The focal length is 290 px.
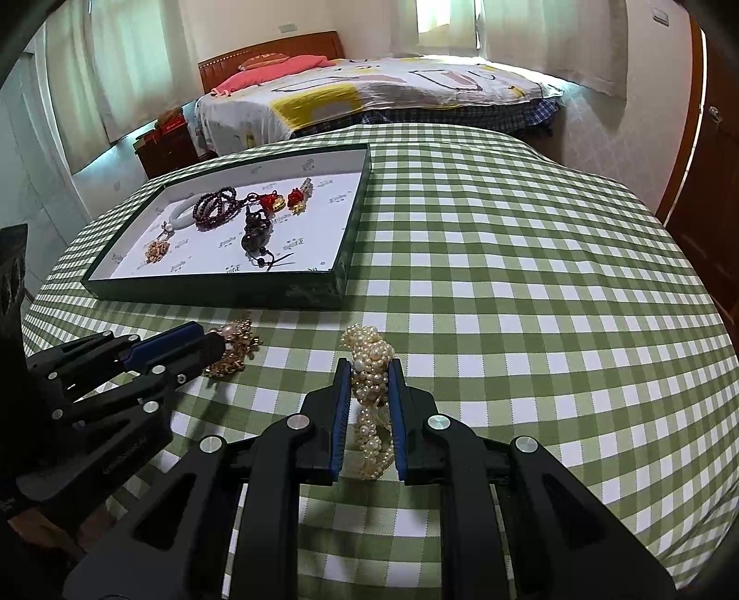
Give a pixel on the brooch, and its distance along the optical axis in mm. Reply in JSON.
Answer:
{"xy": [237, 344], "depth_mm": 164}

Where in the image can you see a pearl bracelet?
(367, 344)

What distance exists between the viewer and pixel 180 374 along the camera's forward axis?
115 millimetres

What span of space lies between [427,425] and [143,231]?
0.436m

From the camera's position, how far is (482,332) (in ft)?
0.539

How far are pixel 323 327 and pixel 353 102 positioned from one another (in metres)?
0.629

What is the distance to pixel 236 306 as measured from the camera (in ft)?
0.642

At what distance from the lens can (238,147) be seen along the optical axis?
85.2cm

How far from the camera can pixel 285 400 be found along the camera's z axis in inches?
5.85

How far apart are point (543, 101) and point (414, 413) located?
4.945 feet

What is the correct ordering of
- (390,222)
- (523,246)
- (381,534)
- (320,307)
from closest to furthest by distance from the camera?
(381,534) < (320,307) < (523,246) < (390,222)

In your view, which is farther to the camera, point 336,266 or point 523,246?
point 523,246

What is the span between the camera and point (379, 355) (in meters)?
0.120

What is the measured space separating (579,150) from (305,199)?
159.4 centimetres

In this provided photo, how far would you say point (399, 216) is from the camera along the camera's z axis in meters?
0.250

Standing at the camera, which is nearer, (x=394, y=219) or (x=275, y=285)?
(x=275, y=285)

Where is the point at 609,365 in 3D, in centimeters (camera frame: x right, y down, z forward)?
(15.8, 4.5, 13.4)

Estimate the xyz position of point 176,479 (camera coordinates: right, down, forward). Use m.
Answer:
(-0.049, 0.046, 0.048)

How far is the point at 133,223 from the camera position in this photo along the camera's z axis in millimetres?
288
